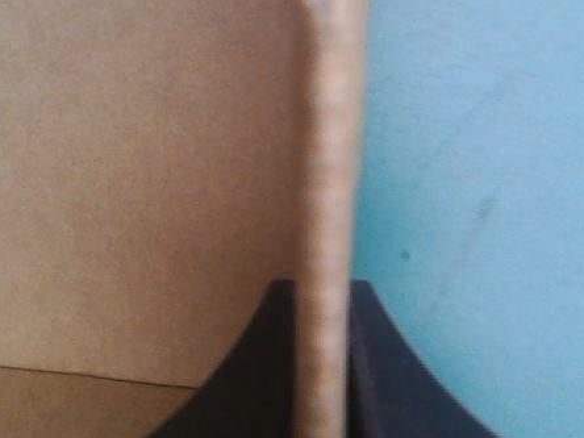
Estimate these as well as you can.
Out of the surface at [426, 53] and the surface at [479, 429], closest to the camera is the surface at [479, 429].
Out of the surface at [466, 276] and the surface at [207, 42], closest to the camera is the surface at [207, 42].
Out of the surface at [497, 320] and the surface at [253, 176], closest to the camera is the surface at [253, 176].
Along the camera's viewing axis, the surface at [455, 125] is eleven inches out.
